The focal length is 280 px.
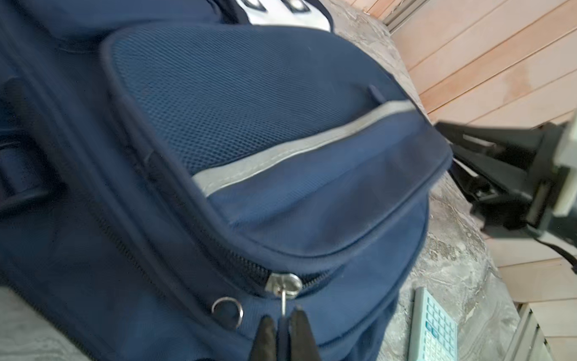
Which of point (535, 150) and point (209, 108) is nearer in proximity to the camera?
point (209, 108)

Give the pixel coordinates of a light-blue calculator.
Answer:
[433,352]

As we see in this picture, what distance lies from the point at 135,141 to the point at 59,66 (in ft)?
0.19

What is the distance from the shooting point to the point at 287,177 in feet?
0.39

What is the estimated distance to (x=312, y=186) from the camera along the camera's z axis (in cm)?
12.8

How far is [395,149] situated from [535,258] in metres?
0.69

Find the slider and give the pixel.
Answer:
[281,285]

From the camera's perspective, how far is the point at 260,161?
119mm

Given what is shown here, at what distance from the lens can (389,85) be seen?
0.818ft

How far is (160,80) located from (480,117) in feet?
2.57

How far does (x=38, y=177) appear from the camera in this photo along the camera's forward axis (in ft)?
0.43

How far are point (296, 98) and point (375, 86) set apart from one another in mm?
102

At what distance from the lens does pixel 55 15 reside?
0.399ft

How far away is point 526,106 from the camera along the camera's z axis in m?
0.63

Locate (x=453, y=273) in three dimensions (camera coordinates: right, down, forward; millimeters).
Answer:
(284, 148, 500)

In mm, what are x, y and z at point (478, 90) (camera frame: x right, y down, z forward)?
(461, -207, 686)

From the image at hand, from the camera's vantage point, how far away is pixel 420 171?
0.582ft

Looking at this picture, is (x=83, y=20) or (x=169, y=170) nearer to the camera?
(x=169, y=170)

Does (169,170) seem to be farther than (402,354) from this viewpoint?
No
